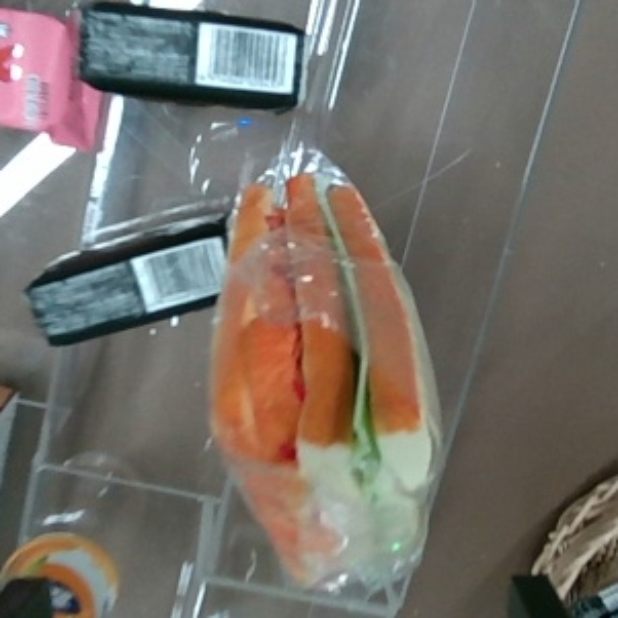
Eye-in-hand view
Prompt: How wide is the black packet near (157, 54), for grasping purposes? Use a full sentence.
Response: The real width of the black packet near (157, 54) is roughly 2.8 centimeters.

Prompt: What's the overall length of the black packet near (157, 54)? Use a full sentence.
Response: The estimated length of the black packet near (157, 54) is 7.2 centimeters.

